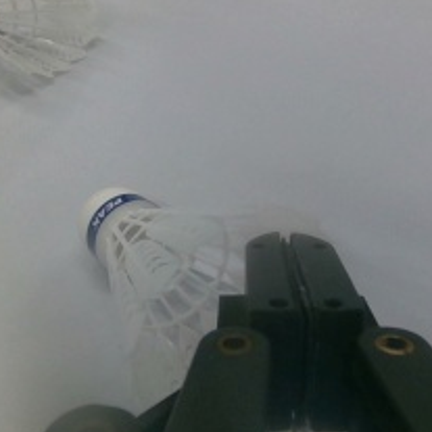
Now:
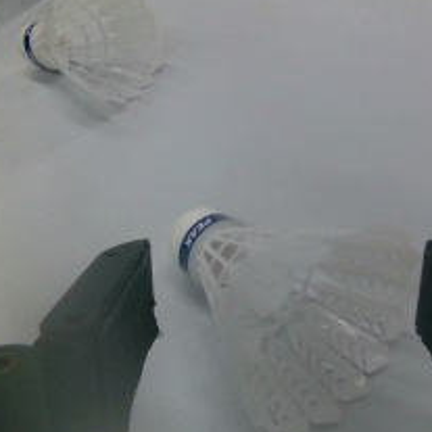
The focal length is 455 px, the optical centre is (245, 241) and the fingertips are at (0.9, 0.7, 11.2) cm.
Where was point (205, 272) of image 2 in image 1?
[110, 254]
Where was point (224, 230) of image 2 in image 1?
[135, 211]
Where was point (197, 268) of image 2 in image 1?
[104, 249]
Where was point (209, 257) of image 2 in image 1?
[115, 238]
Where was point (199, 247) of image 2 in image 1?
[108, 228]
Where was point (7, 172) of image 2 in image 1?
out of view
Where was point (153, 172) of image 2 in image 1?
[76, 150]
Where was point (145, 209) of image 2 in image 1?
[64, 190]
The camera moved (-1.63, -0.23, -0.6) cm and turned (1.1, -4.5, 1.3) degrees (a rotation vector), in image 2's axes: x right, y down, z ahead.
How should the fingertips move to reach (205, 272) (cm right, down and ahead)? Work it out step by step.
Same point in image 1: (110, 254)
Lens distortion: small
Without the rotation = (110, 254) rotated by (-1.1, 4.5, -1.3) degrees = (148, 265)
Shift in x = 148 − 205 = -57 px
Pixels from centre = 148 − 245 = -97 px
Depth = (focal length × move right − pixels from centre × move ahead) ÷ shift = (455 × (-1.63) − (-97) × (-0.6)) ÷ (-57) = (-741.65 − 58.2) ÷ (-57) = -799.85 ÷ (-57) = 14.0 cm
Right of the camera = (x − centre x) × depth ÷ focal length = (205 − 245) × 14.0 ÷ 455 = -1.2 cm
Down from the camera = (y − centre y) × depth ÷ focal length = (272 − 241) × 14.0 ÷ 455 = 1.0 cm
From the fingertips = (right, down, depth) − fingertips = (-1.2, 1.0, 14.0) − (0.9, 0.7, 11.2) = (-2.1, 0.3, 2.8) cm
Is that point where the fingertips would close? no
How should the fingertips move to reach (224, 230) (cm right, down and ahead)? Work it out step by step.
Same point in image 1: (135, 211)
Lens distortion: small
Without the rotation = (135, 211) rotated by (-1.1, 4.5, -1.3) degrees = (172, 222)
Shift in x = 172 − 224 = -52 px
Pixels from centre = 172 − 245 = -73 px
Depth = (focal length × move right − pixels from centre × move ahead) ÷ shift = (455 × (-1.63) − (-73) × (-0.6)) ÷ (-52) = (-741.65 − 43.8) ÷ (-52) = -785.45 ÷ (-52) = 15.1 cm
Right of the camera = (x − centre x) × depth ÷ focal length = (224 − 245) × 15.1 ÷ 455 = -0.7 cm
Down from the camera = (y − centre y) × depth ÷ focal length = (230 − 241) × 15.1 ÷ 455 = -0.4 cm
From the fingertips = (right, down, depth) − fingertips = (-0.7, -0.4, 15.1) − (0.9, 0.7, 11.2) = (-1.6, -1.1, 3.9) cm
Is that point where the fingertips would close? no
